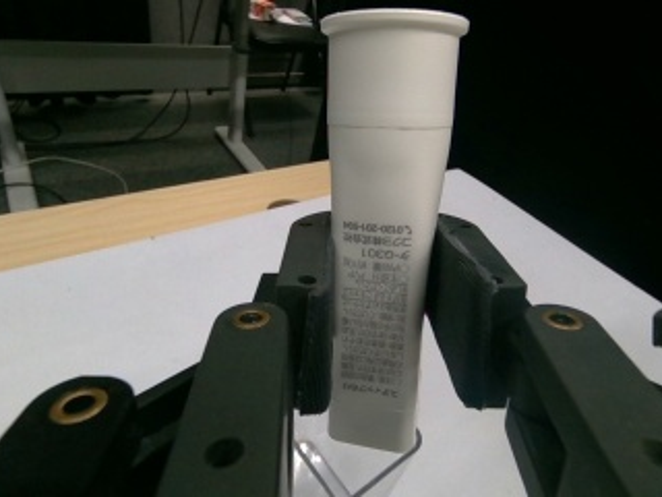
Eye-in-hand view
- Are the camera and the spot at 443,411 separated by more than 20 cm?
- Yes.
